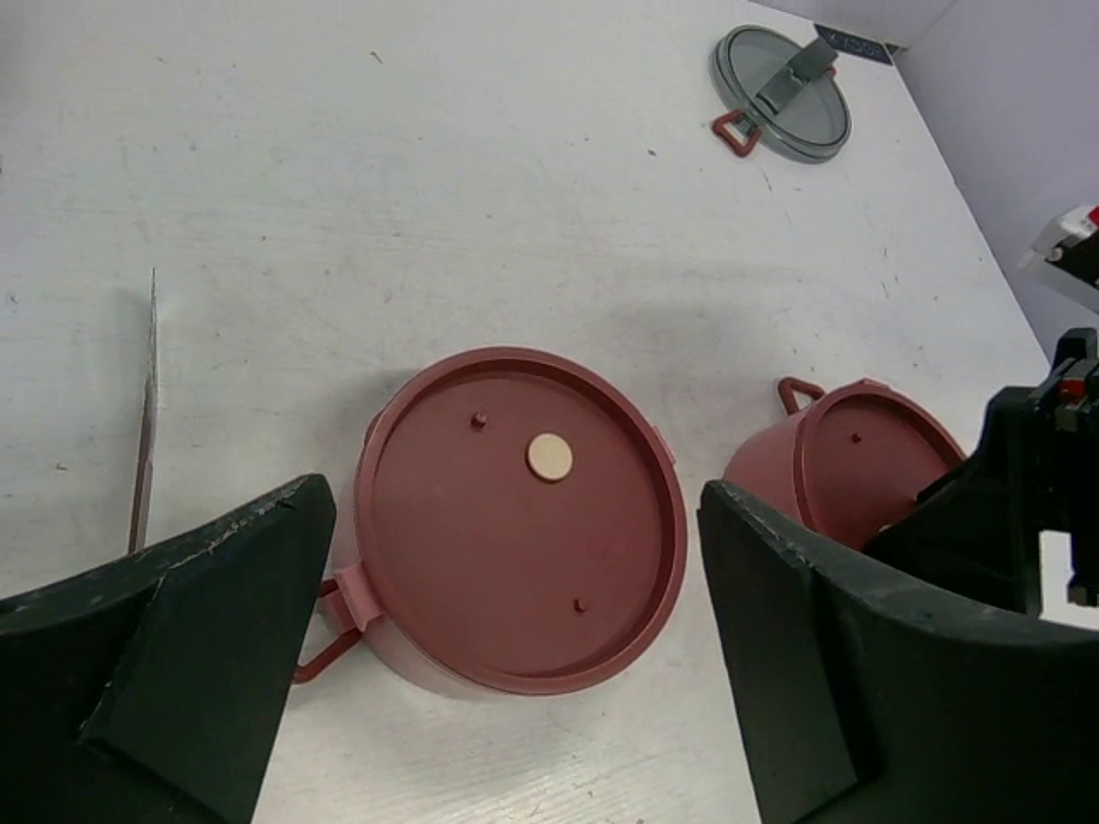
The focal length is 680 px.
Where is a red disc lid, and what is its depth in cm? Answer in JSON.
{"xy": [521, 502], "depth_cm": 28.3}
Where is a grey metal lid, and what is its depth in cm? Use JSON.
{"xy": [783, 102], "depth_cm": 55.8}
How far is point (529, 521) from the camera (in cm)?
28.1
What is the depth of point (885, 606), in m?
0.077
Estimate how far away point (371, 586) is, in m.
0.243
